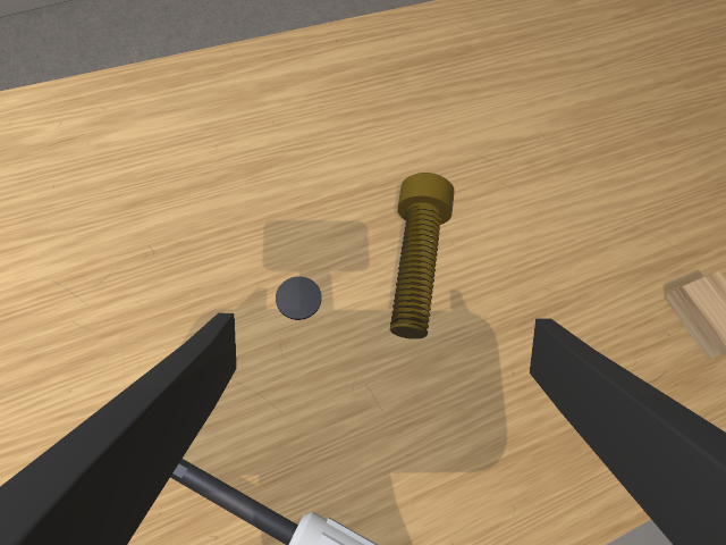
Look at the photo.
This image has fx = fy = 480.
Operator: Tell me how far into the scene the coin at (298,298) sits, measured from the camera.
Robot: Roughly 258 millimetres from the viewpoint.
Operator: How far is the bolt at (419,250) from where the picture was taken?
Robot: Depth: 252 millimetres.
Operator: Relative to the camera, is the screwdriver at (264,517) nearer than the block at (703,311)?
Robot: yes
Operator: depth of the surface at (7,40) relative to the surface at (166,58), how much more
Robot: About 1116 millimetres further away.
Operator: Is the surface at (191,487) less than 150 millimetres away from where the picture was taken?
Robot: no
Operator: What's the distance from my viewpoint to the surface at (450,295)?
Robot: 269 millimetres from the camera.
